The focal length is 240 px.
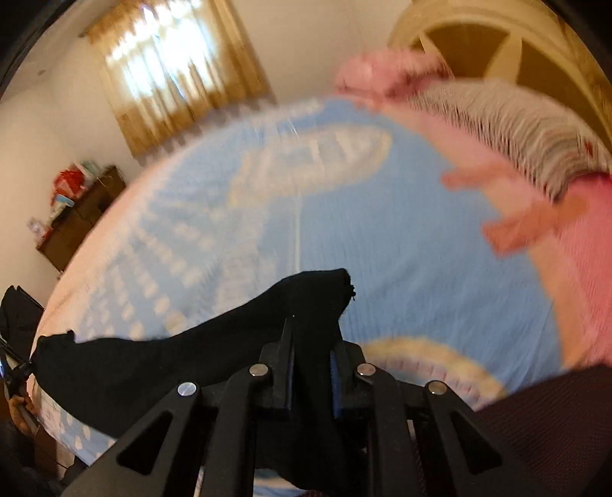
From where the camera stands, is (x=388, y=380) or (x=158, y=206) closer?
(x=388, y=380)

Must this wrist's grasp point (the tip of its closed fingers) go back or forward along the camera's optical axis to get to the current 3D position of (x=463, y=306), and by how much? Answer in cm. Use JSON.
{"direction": "forward", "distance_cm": 4.2}

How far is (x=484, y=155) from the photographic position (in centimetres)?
30.7

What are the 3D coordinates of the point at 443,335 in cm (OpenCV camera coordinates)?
(11.0, 5.8, 16.2)

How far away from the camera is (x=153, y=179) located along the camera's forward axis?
875 millimetres

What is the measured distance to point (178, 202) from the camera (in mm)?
495

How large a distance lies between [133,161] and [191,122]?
87.1cm

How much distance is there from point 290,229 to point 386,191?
0.142 m

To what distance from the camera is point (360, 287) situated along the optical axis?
216 millimetres

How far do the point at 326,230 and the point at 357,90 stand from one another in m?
0.940

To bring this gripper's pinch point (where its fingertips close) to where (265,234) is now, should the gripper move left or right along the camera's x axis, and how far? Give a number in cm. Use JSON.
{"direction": "left", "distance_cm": 5.9}

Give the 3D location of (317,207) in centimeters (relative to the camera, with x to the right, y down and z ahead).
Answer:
(1.3, -7.8, 31.8)

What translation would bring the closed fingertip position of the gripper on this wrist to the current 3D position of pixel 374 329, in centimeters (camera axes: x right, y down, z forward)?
(5.4, 1.8, 5.5)

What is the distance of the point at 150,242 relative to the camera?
0.407 m

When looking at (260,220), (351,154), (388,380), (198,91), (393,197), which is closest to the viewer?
(388,380)

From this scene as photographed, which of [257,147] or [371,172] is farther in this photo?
[257,147]

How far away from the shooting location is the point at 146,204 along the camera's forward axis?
0.620m

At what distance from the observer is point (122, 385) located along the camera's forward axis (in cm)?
17.8

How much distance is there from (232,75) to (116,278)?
80.93 inches

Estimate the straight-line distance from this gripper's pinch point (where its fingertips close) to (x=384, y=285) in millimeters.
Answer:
108

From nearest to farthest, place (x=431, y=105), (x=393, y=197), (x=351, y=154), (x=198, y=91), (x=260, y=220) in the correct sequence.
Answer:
(x=393, y=197) → (x=260, y=220) → (x=351, y=154) → (x=431, y=105) → (x=198, y=91)

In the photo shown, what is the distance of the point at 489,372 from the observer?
12.7cm

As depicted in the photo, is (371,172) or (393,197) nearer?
(393,197)

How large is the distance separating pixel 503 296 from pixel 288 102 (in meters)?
2.283

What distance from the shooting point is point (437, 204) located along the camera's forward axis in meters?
0.260

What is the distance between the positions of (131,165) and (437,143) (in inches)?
111.92

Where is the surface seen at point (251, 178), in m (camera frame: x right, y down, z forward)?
(-0.115, -0.173, 0.444)
